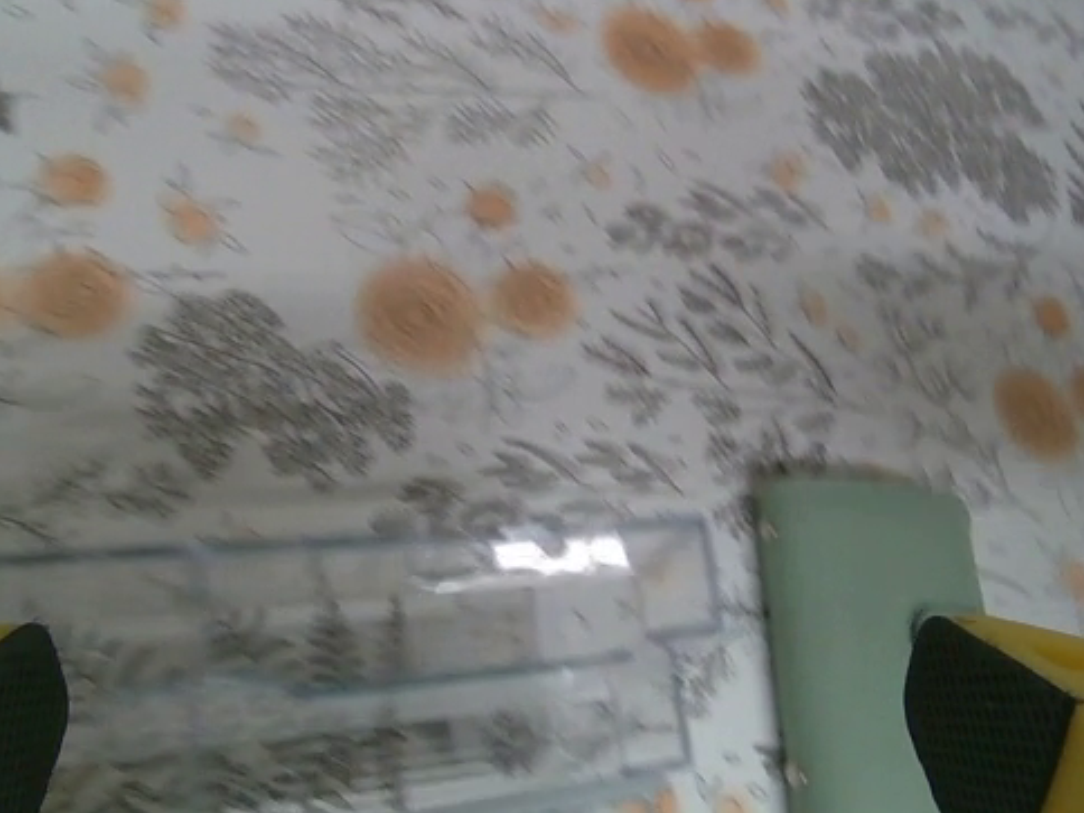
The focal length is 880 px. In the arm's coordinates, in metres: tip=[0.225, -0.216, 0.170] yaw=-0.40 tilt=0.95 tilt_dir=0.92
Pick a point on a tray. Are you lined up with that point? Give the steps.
Tray: pixel (301, 668)
Where the gripper would land if lowered vertically: (284, 730)
Offset right in the picture ≈ 0.003 m
Offset up in the picture ≈ 0.015 m
Picture right, in the arm's axes = (cos(yaw), sin(yaw)) = (cos(-0.40), sin(-0.40)) = (0.921, -0.389)
Picture up, in the arm's axes = (-sin(yaw), cos(yaw)) = (0.389, 0.921)
Move = offset right × picture right + offset up × picture up = 0.003 × (0.921, -0.389) + 0.015 × (0.389, 0.921) = (0.009, 0.013) m
New position = tip + move = (0.225, -0.216) + (0.009, 0.013) = (0.234, -0.203) m
Length of the move = √(0.009² + 0.013²) = 0.016 m
Lined up (within 0.02 m)? 0.016 < 0.02, so yes
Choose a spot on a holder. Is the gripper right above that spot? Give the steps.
Holder: pixel (856, 668)
Where the gripper would land if lowered vertically: (284, 730)
Offset right in the picture ≈ 0.175 m
Offset up in the picture ≈ 0.018 m
Picture right, in the arm's axes = (cos(yaw), sin(yaw)) = (cos(-0.40), sin(-0.40)) = (0.921, -0.389)
Picture up, in the arm's axes = (-sin(yaw), cos(yaw)) = (0.389, 0.921)
Move = offset right × picture right + offset up × picture up = 0.175 × (0.921, -0.389) + 0.018 × (0.389, 0.921) = (0.168, -0.051) m
New position = tip + move = (0.225, -0.216) + (0.168, -0.051) = (0.393, -0.267) m
Length of the move = √(0.168² + (-0.051)²) = 0.176 m
Lined up (within 0.02 m)? 0.176 ≥ 0.02, so no
